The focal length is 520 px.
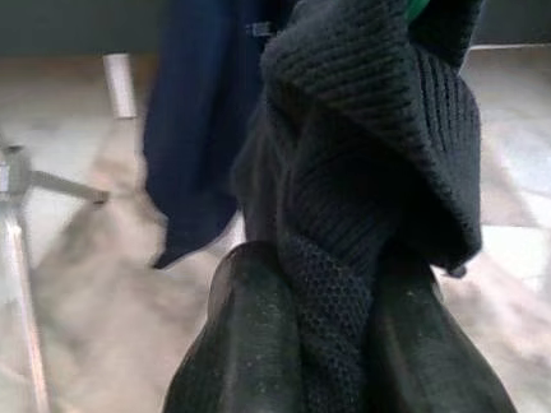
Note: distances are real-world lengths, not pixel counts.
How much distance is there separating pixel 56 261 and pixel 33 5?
0.42m

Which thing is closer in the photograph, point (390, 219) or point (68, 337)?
point (390, 219)

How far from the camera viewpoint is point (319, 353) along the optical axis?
0.06m

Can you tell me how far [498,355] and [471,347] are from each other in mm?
881

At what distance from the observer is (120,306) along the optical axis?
0.84 meters

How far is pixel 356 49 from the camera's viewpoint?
0.06 m

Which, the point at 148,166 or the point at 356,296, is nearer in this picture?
the point at 356,296

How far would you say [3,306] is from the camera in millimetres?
827

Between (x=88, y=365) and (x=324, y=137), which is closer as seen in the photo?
(x=324, y=137)

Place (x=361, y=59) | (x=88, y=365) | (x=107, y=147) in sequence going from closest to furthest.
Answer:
(x=361, y=59)
(x=88, y=365)
(x=107, y=147)

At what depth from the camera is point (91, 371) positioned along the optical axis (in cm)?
77.3

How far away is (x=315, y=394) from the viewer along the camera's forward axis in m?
0.06

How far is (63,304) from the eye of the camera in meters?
0.84

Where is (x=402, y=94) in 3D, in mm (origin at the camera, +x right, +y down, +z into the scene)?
(15, -13, 61)

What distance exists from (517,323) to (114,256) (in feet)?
2.34

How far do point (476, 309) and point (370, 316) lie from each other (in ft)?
2.98

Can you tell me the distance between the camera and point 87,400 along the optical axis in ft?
2.44

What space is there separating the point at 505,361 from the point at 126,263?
662 mm

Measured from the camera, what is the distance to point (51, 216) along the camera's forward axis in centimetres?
94.7

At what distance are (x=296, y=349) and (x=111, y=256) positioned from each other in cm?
89.5

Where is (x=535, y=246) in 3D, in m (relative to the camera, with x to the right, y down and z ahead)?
(0.506, 0.078, 0.988)

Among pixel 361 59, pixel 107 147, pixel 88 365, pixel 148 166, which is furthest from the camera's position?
pixel 107 147

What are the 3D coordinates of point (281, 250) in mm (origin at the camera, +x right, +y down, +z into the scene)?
(1, 6, 72)
